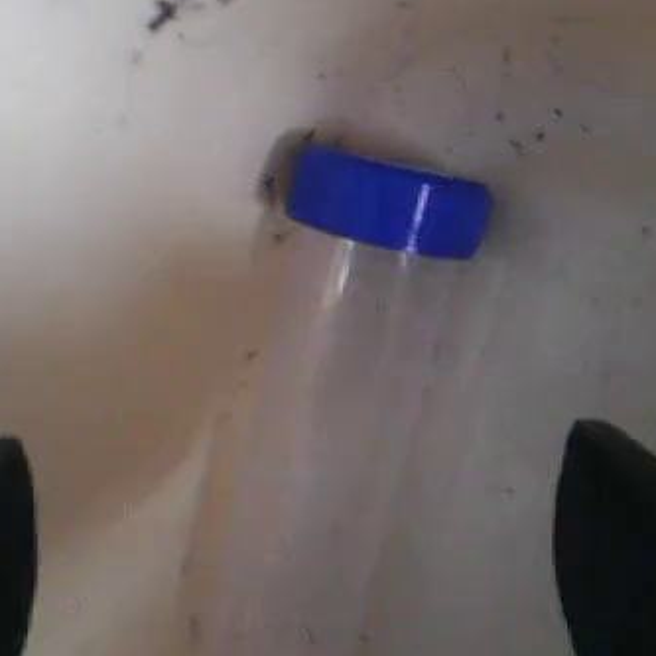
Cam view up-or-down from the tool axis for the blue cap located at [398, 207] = up
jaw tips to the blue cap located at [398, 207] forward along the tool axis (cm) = 4.9
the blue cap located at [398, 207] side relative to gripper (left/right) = right
